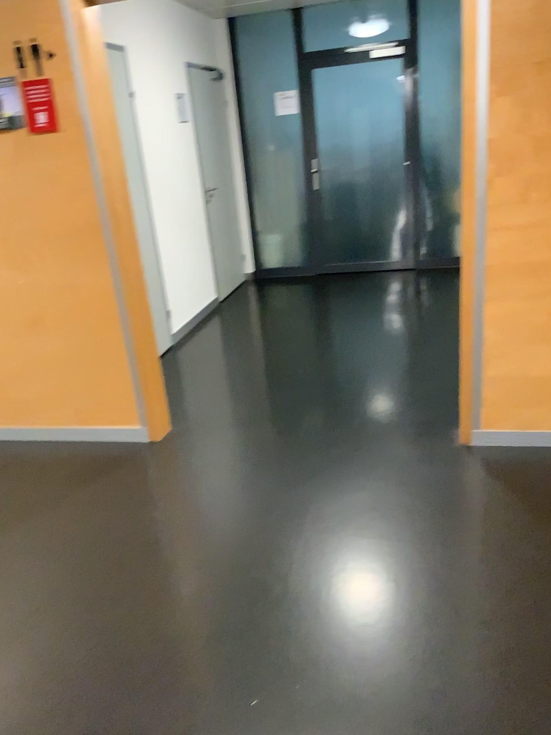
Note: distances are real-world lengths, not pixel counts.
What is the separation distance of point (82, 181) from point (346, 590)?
81.8 inches

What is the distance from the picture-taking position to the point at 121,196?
2.84m

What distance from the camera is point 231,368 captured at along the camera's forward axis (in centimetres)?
410

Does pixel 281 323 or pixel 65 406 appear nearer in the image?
pixel 65 406

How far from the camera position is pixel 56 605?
2.11 meters

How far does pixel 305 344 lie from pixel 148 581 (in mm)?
2489

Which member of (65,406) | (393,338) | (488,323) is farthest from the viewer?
(393,338)

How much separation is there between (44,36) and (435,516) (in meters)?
2.55

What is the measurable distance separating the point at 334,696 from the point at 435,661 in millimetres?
299

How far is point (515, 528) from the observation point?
7.40 feet

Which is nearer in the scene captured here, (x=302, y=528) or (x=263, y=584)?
(x=263, y=584)

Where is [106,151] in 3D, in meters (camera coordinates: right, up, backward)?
(-0.75, 0.96, -2.78)

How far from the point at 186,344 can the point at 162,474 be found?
182 centimetres

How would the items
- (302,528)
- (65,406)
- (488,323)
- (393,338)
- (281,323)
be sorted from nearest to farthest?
(302,528), (488,323), (65,406), (393,338), (281,323)

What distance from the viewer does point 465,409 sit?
9.25ft

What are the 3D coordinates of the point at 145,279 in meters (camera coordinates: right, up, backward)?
(-0.62, 0.42, -3.02)

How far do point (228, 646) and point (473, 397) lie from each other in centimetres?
154

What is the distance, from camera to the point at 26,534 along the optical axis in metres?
2.52

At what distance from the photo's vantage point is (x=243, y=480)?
2.76 metres

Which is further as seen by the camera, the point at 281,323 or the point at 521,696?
the point at 281,323

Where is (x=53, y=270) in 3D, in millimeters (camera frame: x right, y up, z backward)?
(-1077, 471, -3049)

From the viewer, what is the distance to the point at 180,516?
8.35 feet

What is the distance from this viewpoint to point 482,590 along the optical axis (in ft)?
6.49
